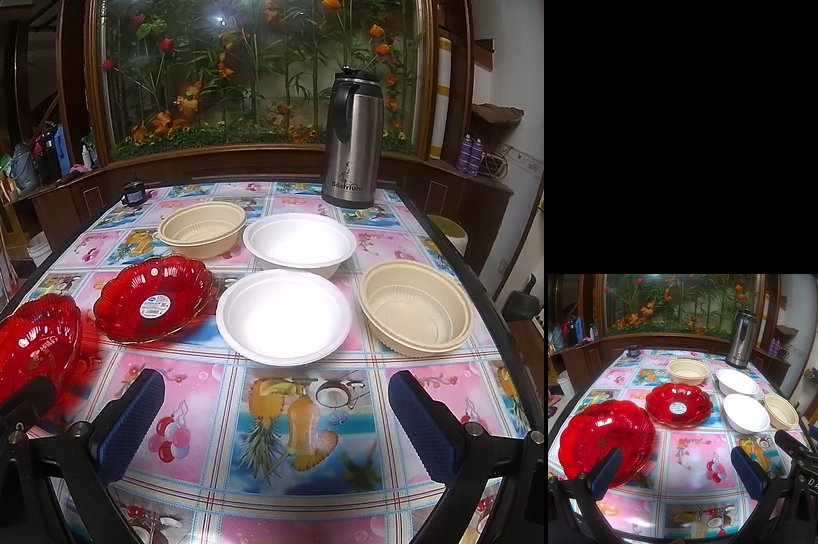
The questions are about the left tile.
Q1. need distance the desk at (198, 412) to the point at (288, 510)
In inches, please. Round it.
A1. 5 in

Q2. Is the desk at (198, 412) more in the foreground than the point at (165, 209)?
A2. yes

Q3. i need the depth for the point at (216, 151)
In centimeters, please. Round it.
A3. 125 cm

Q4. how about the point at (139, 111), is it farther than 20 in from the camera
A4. yes

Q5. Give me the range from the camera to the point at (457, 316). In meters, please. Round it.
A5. 0.26 m

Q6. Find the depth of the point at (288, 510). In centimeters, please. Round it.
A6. 14 cm

